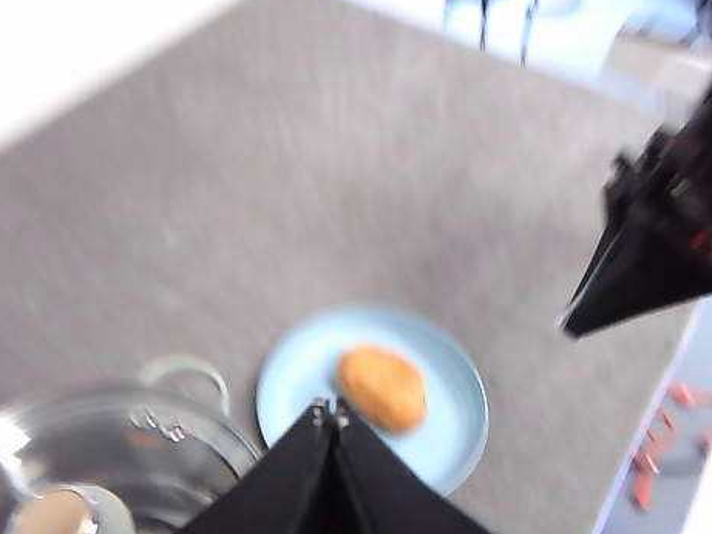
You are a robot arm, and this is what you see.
(1) Which of the two, the point at (223, 181) or the point at (297, 411), is further from the camera?
Solution: point at (223, 181)
(2) Please tell me the depth of the point at (156, 40) as seen from the camera. Answer in cm. Round it. Number only.
Solution: 103
(3) How much farther than the point at (579, 466) is the point at (164, 280) from the camera in cm? Round it. Number only.
Solution: 13
(4) Compute the depth of the point at (488, 136) in camera coordinates. Answer in cm. Round it. Number only.
Solution: 90
(5) Is the separation between the point at (247, 323) and the camera under 30 centimetres?
Solution: no
(6) Checking: how far is the point at (164, 280) from the point at (297, 411) in cm? Round it. Number only.
Solution: 22
